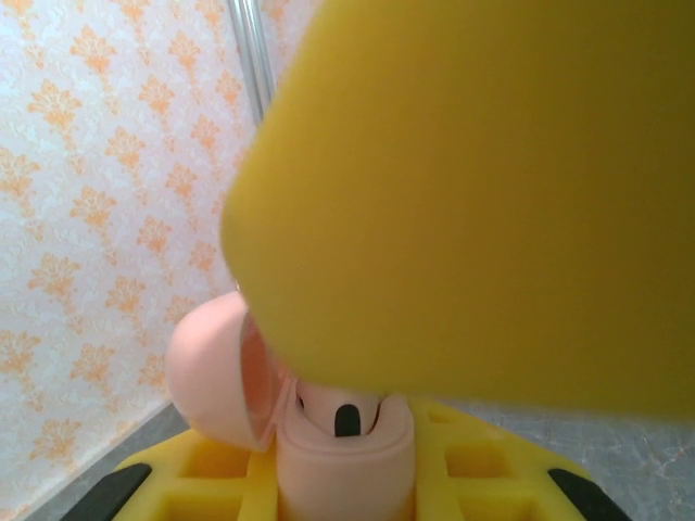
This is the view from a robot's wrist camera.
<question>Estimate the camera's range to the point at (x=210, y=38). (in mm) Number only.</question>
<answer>681</answer>
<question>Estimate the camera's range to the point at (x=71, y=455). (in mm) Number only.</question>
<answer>525</answer>
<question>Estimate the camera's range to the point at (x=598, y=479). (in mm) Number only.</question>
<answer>385</answer>
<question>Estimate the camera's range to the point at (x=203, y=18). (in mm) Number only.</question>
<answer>667</answer>
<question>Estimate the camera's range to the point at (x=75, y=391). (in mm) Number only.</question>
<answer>529</answer>
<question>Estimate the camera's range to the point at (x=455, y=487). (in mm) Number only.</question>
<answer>56</answer>
